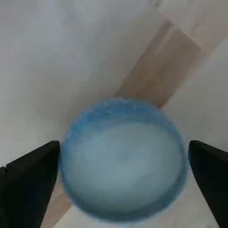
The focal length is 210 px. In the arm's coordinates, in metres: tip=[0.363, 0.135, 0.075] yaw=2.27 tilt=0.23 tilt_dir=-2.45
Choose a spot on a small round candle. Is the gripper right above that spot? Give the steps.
Small round candle: at (121, 161)
Where the gripper would land: (125, 151)
Error right in the picture ≈ -0.003 m
Error up in the picture ≈ -0.003 m
Picture right, in the arm's axes = (cos(yaw), sin(yaw)) = (cos(2.27), sin(2.27)) = (-0.644, 0.765)
Picture up, in the arm's axes = (-sin(yaw), cos(yaw)) = (-0.765, -0.644)
Move = error right × picture right + error up × picture up = -0.003 × (-0.644, 0.765) + (-0.003) × (-0.765, -0.644) = (0.004, 0.000) m
New position = tip + move = (0.363, 0.135) + (0.004, 0.000) = (0.367, 0.135) m
Length of the move = √(0.004² + 0.000²) = 0.004 m
Lined up (within 0.02 m)? 0.004 < 0.02, so yes
